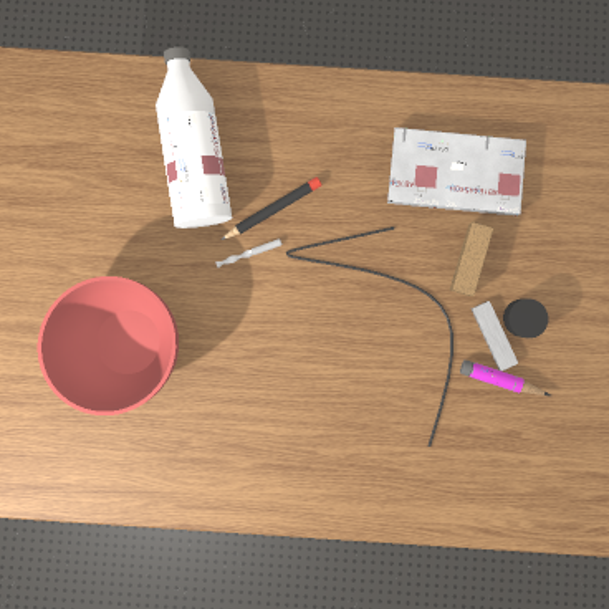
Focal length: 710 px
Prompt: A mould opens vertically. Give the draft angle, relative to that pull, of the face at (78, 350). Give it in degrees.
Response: 37

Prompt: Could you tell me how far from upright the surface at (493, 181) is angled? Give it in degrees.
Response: 90

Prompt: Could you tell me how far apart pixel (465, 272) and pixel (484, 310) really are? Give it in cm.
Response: 5.5

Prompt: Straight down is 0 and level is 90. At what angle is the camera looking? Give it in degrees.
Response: 5

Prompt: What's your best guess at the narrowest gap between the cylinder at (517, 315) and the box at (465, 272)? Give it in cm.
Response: 4.5

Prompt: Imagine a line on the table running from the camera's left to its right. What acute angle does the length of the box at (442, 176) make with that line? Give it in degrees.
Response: 6

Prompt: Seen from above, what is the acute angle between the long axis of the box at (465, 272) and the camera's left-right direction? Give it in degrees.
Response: 73

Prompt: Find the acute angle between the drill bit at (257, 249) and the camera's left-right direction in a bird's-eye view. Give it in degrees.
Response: 19

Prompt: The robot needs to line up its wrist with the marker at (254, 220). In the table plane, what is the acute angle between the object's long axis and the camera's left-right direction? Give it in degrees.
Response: 31

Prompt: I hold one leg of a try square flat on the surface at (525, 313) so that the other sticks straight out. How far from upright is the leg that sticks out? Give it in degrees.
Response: 0

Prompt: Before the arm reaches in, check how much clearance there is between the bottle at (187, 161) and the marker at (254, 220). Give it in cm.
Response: 1.0

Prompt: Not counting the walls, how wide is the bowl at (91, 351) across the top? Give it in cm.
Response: 14.3

